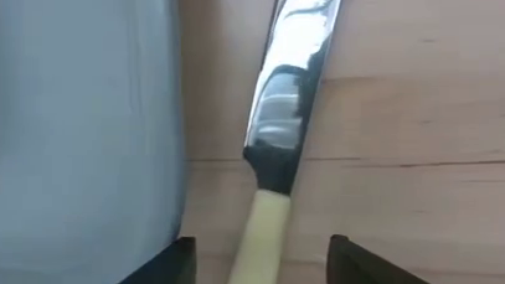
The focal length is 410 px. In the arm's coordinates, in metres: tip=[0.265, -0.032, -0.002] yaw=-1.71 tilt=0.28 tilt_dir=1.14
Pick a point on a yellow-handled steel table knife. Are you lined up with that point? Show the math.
Yellow-handled steel table knife: at (273, 143)
Spot straight below the gripper: (266, 239)
Gap right in the image: about 0.000 m
Gap up in the image: about 0.027 m
Image right, in the arm's axes = (cos(yaw), sin(yaw)) = (cos(-1.71), sin(-1.71)) = (-0.139, -0.990)
Image up, in the arm's axes = (-sin(yaw), cos(yaw)) = (0.990, -0.139)
Move = gap right * image right + gap up * image up = 0.000 * (-0.139, -0.990) + 0.027 * (0.990, -0.139) = (0.027, -0.004) m
New position = tip + move = (0.265, -0.032) + (0.027, -0.004) = (0.292, -0.036) m
Distance to move = sqrt(0.027^2 + (-0.004)^2) = 0.027 m
Lined up (within 0.02 m)? 0.027 >= 0.02, so no
